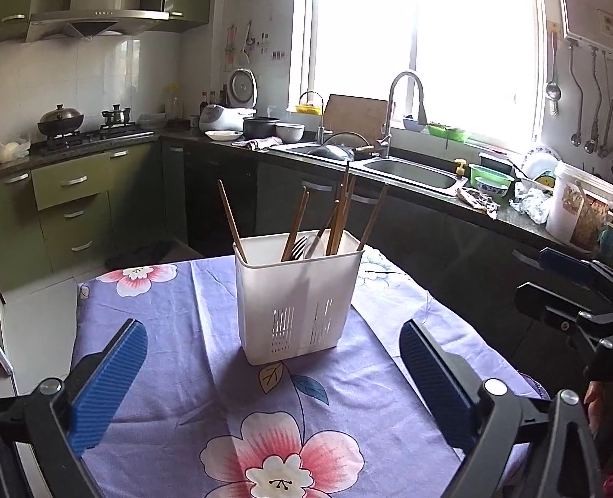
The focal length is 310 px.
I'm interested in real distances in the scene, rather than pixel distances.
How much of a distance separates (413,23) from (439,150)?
0.70 meters

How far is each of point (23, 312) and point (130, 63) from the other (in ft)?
6.22

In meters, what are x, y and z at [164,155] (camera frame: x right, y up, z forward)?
(-0.881, 0.587, 1.719)

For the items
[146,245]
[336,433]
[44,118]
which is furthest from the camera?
[146,245]

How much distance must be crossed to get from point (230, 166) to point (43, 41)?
66.26 inches

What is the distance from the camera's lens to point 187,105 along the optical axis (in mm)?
2134

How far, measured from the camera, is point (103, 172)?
138.0 centimetres

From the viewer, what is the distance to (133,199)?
1.69 m

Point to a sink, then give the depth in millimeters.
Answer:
(414, 172), 1282 millimeters

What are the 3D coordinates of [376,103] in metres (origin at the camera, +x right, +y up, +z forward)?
(0.376, 0.733, 1.421)

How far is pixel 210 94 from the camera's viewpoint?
1.93 metres

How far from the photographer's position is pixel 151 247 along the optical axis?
1941mm

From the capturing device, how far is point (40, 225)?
3.989ft

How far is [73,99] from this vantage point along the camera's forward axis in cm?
147.7

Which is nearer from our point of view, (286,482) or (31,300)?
(286,482)

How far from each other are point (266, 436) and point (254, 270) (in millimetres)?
182

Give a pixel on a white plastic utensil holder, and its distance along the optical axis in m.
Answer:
[298, 297], 0.338 m

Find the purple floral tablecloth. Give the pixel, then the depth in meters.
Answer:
[226, 389], 0.332 meters

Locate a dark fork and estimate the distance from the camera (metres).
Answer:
(300,246), 0.369 metres

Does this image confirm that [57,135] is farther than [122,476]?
Yes

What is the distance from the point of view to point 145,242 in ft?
6.22
